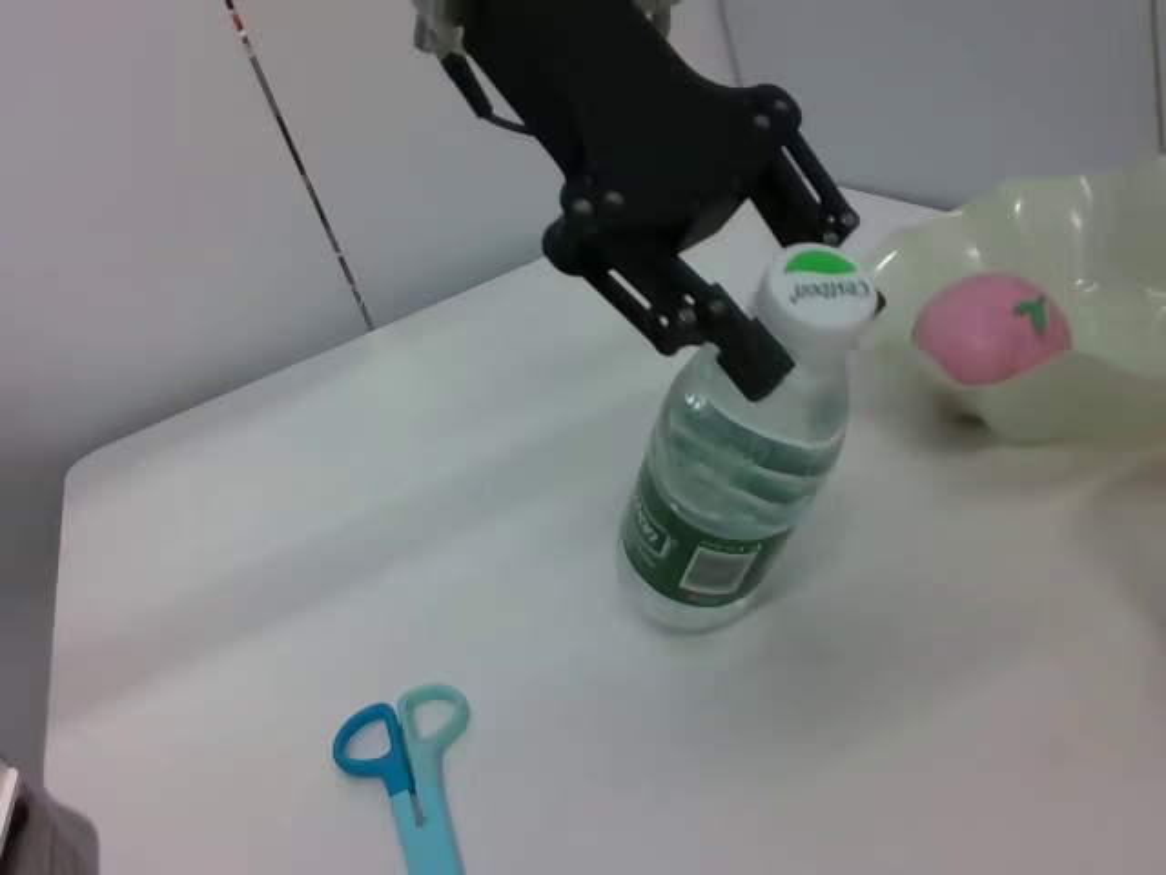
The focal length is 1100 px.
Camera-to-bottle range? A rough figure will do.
approximately 36 centimeters
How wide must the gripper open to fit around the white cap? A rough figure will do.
approximately 3 centimeters
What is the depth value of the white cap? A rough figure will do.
approximately 33 centimeters
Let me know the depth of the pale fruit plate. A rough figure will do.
approximately 57 centimeters
